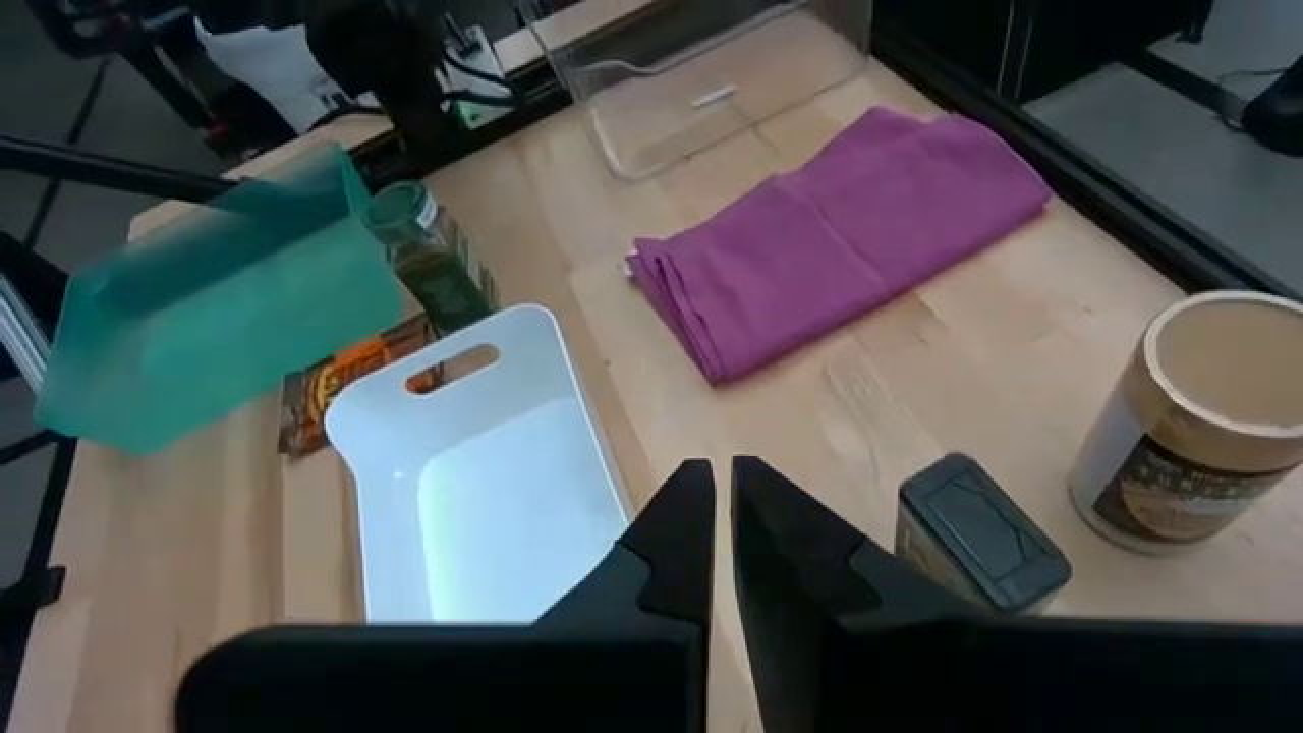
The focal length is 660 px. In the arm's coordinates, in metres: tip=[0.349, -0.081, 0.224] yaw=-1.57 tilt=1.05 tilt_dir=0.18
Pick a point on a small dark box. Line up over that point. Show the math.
Small dark box: at (970, 540)
Going straight down, the gripper lands at: (835, 729)
Error right in the image: about 0.061 m
Error up in the image: about 0.046 m
Image right, in the arm's axes = (cos(yaw), sin(yaw)) = (cos(-1.57), sin(-1.57)) = (0.001, -1.000)
Image up, in the arm's axes = (-sin(yaw), cos(yaw)) = (1.000, 0.001)
Move = error right * image right + error up * image up = 0.061 * (0.001, -1.000) + 0.046 * (1.000, 0.001) = (0.046, -0.061) m
Target = tip + move = (0.349, -0.081) + (0.046, -0.061) = (0.395, -0.142) m
Length of the move = sqrt(0.046^2 + (-0.061)^2) = 0.076 m
Already lined up (within 0.02 m)? 0.076 >= 0.02, so no
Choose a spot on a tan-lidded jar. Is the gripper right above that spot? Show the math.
Tan-lidded jar: at (1192, 446)
Going straight down, the gripper lands at: (835, 729)
Error right in the image: about 0.135 m
Error up in the image: about 0.063 m
Image right, in the arm's axes = (cos(yaw), sin(yaw)) = (cos(-1.57), sin(-1.57)) = (0.001, -1.000)
Image up, in the arm's axes = (-sin(yaw), cos(yaw)) = (1.000, 0.001)
Move = error right * image right + error up * image up = 0.135 * (0.001, -1.000) + 0.063 * (1.000, 0.001) = (0.063, -0.135) m
Target = tip + move = (0.349, -0.081) + (0.063, -0.135) = (0.412, -0.216) m
Length of the move = sqrt(0.063^2 + (-0.135)^2) = 0.149 m
Lined up (within 0.02 m)? 0.149 >= 0.02, so no
